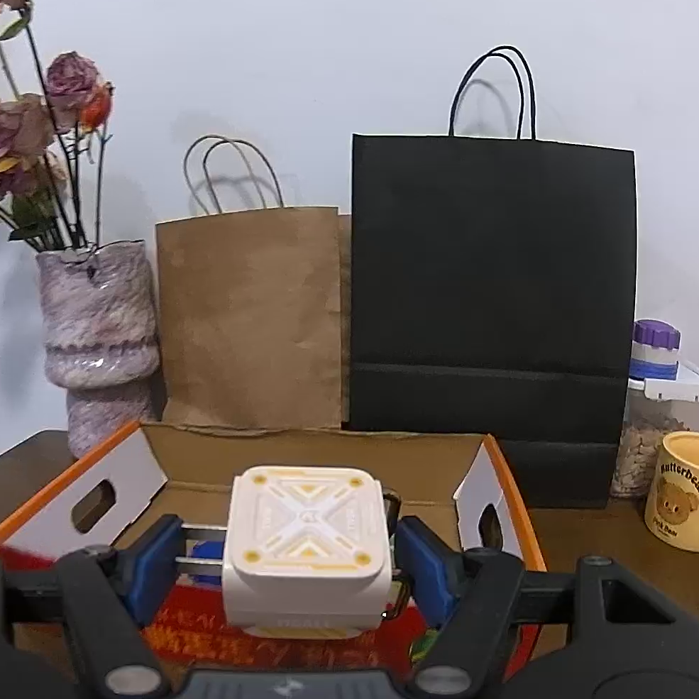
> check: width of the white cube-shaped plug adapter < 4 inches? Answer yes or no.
yes
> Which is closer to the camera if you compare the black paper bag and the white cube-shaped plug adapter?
the white cube-shaped plug adapter
